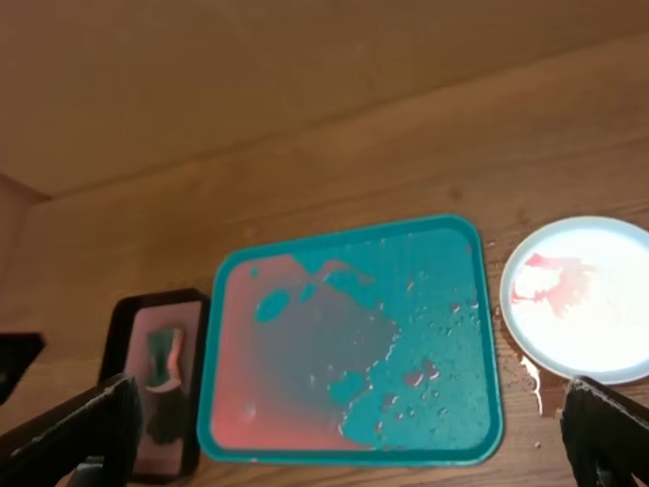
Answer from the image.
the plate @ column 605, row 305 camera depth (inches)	18.2
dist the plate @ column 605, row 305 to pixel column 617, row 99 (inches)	11.2
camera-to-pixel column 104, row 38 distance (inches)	25.2
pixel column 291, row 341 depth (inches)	24.6
